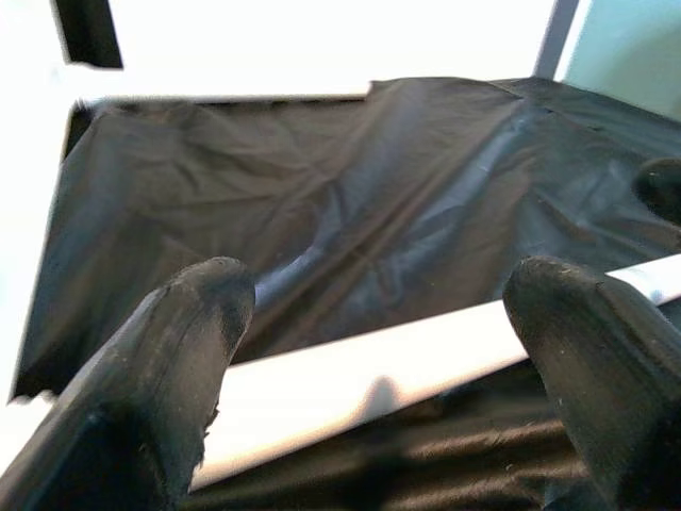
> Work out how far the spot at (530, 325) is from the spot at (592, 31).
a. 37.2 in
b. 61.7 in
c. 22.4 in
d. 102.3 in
a
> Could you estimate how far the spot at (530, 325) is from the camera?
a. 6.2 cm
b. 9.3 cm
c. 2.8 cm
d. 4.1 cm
b
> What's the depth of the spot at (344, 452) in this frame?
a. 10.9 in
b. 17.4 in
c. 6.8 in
c
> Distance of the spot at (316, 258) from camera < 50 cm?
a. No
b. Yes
b
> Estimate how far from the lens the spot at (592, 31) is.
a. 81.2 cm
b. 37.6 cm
a
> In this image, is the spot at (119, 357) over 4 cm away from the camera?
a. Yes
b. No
a
